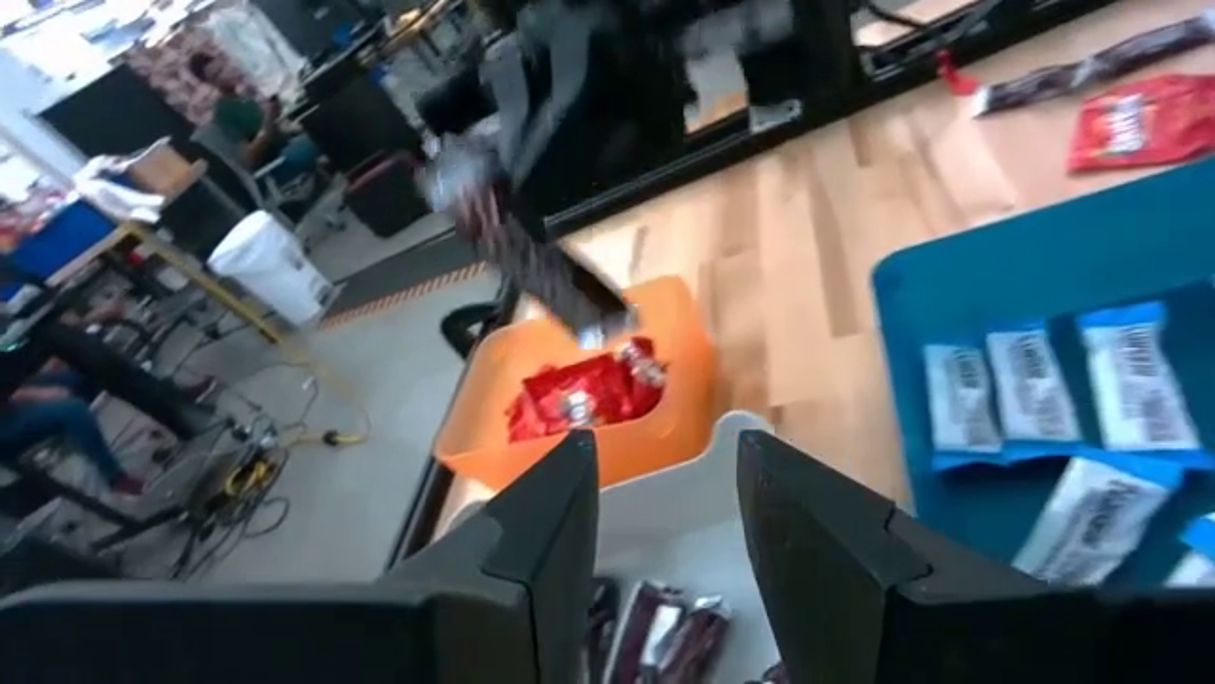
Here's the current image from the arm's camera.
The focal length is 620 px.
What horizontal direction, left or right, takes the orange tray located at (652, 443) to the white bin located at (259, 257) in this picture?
Left

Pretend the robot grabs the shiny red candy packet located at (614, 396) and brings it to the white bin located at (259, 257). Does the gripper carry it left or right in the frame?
Left

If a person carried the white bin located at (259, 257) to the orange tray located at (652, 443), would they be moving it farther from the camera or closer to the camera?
Closer

